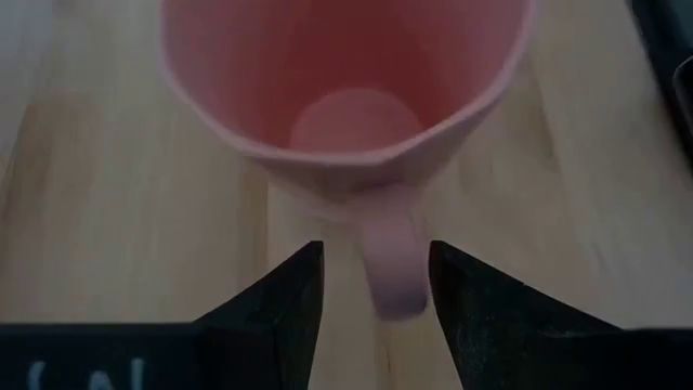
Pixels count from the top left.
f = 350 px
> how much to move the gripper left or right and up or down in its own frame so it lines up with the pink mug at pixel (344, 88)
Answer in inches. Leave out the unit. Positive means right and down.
(-0.5, -1.9)
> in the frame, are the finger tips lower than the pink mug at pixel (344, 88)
yes
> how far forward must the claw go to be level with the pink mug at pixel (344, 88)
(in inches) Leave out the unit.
3.2
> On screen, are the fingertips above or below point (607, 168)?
below
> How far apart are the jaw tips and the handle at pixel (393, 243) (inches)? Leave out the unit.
1.1
